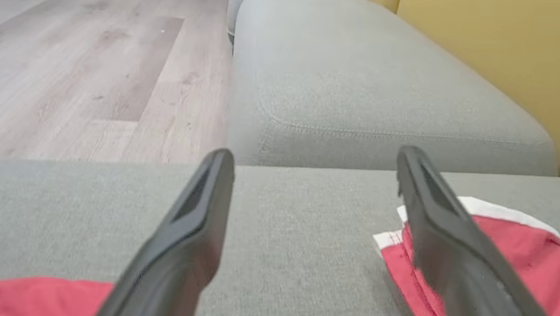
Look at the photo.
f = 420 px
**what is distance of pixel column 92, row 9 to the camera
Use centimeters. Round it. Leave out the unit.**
222

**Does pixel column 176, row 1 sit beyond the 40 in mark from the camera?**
Yes.

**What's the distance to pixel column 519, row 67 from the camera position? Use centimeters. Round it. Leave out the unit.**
88

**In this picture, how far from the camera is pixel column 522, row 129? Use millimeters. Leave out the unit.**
715

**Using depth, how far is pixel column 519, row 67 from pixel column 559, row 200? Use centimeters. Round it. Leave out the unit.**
53

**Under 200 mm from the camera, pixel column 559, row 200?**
No.

